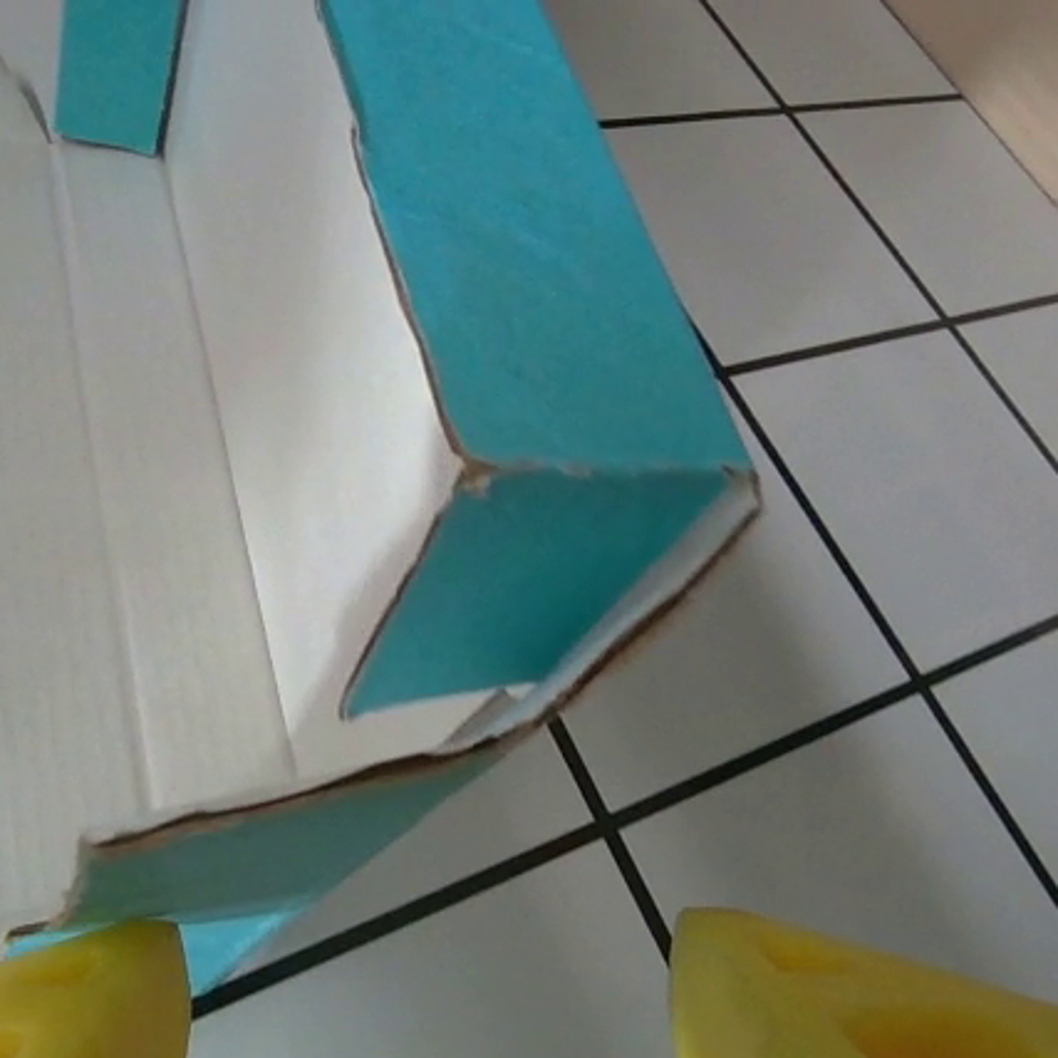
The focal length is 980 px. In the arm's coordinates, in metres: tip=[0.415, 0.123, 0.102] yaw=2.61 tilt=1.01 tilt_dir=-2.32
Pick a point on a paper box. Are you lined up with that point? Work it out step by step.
Paper box: at (169, 509)
Where the gripper would land if it went straight down: (259, 1049)
Gap right in the image ≈ -0.026 m
Gap up in the image ≈ 0.105 m
Image right, in the arm's axes = (cos(yaw), sin(yaw)) = (cos(2.61), sin(2.61)) = (-0.862, 0.507)
Image up, in the arm's axes = (-sin(yaw), cos(yaw)) = (-0.507, -0.862)
Move = gap right * image right + gap up * image up = -0.026 * (-0.862, 0.507) + 0.105 * (-0.507, -0.862) = (-0.031, -0.104) m
New position = tip + move = (0.415, 0.123) + (-0.031, -0.104) = (0.384, 0.019) m
Length of the move = sqrt((-0.031)^2 + (-0.104)^2) = 0.109 m
Lined up (within 0.02 m)? 0.109 >= 0.02, so no
